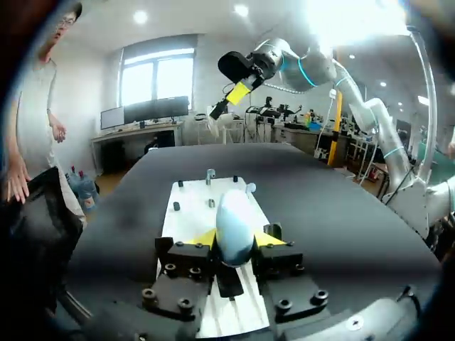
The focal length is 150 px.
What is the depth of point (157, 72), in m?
2.030
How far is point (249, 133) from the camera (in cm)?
257.0
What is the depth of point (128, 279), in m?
0.110
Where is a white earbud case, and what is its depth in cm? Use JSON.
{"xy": [235, 214], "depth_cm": 8.6}
